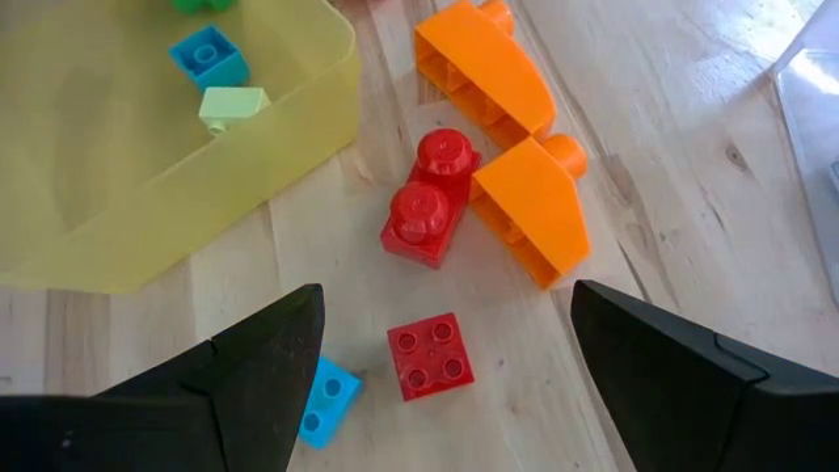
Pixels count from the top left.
Q: Relative to the gripper, how far over to the left or right is the small red brick located at (x=431, y=354)?
A: left 0.4 centimetres
Q: Looking at the wrist camera feed, what's the up/down separation between the small red brick located at (x=431, y=354) and the gripper's pointing line?
A: down 5.9 centimetres
